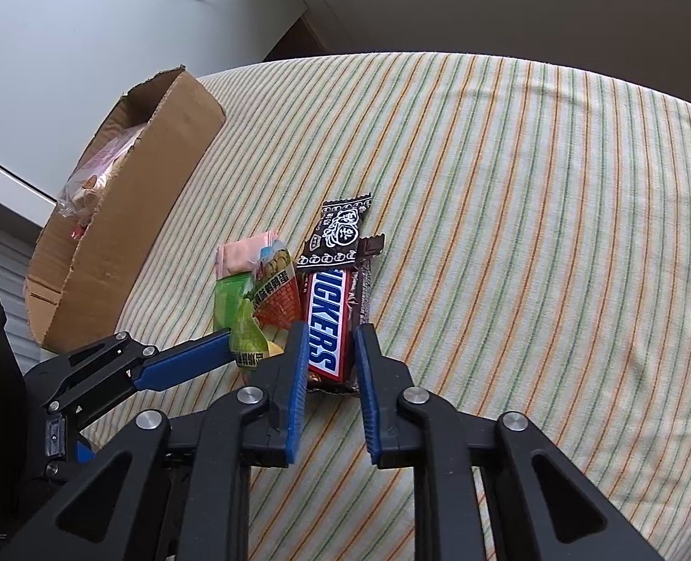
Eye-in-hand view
What's the distance to the spot at pixel 258,5 from the camera position in cm? A rough figure will do.
~45 centimeters
depth from camera for the spot at pixel 484,137
(in cm) A rough figure will do.
~15 centimeters
Give me the depth of the spot at pixel 68,89. (in cm) A rough figure will do.
~27 centimeters
